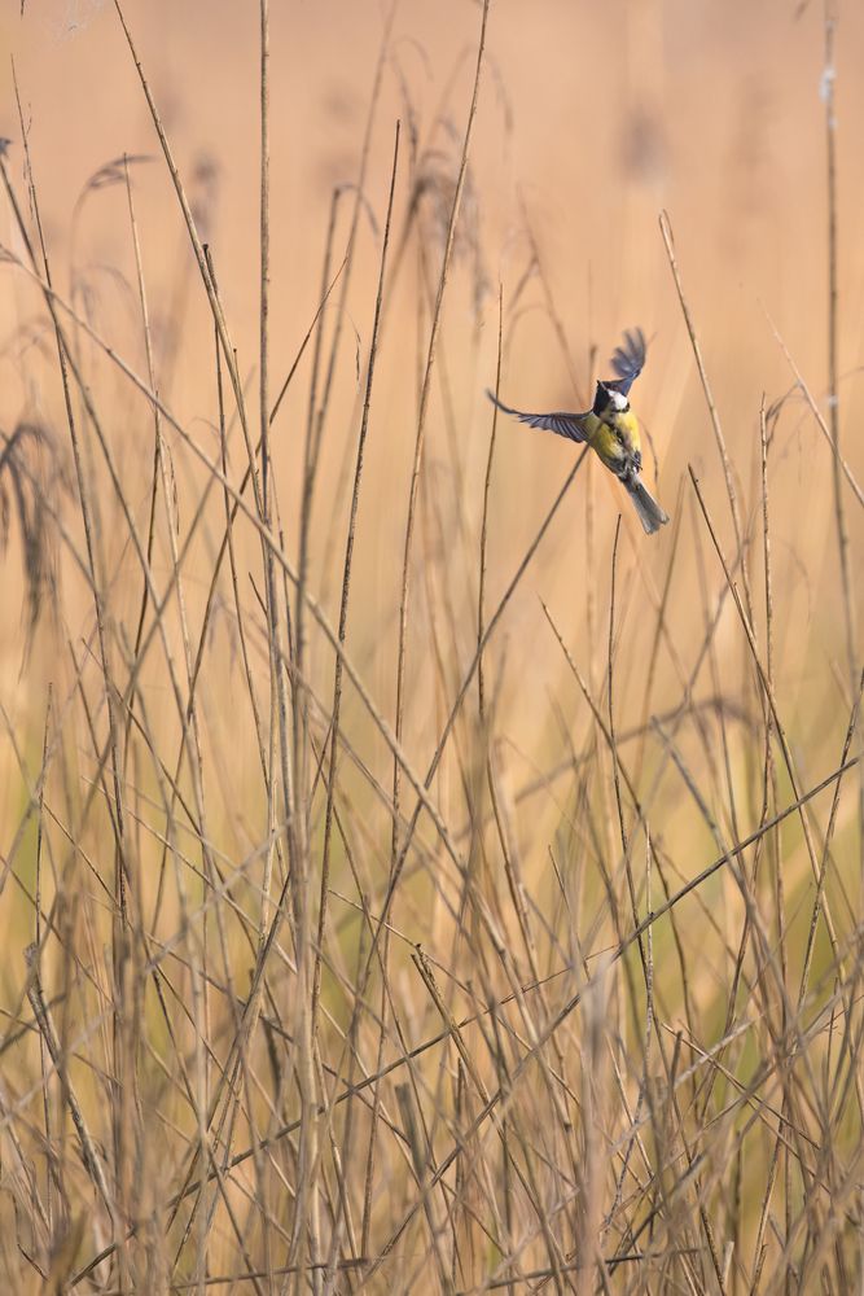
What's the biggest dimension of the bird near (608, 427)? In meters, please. 0.13
